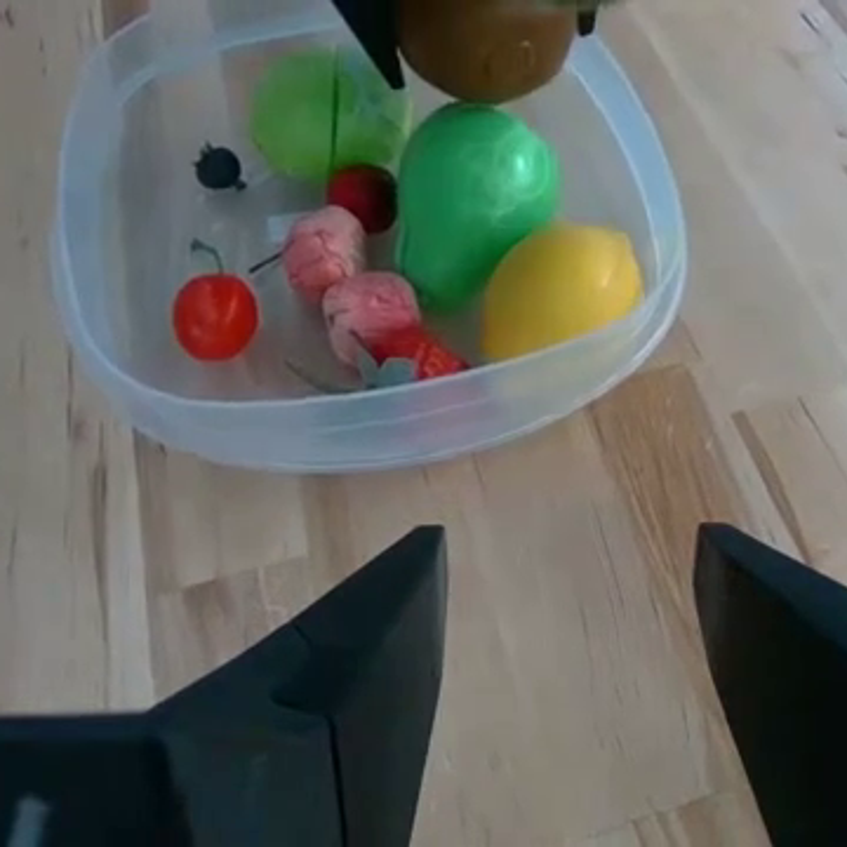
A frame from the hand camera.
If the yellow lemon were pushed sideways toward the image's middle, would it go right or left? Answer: left
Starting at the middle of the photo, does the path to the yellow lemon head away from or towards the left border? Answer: away from
